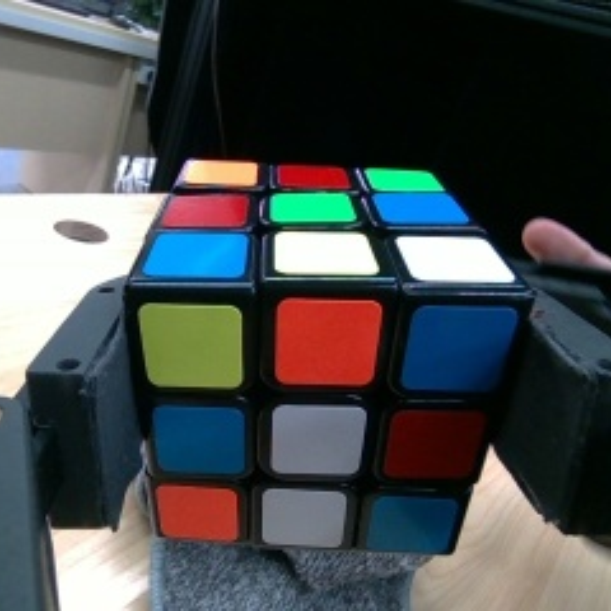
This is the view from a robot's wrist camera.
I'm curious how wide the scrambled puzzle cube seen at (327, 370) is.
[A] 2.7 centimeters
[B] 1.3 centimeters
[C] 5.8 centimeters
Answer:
[C]
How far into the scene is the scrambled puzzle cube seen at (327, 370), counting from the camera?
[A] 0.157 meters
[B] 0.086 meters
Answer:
[B]
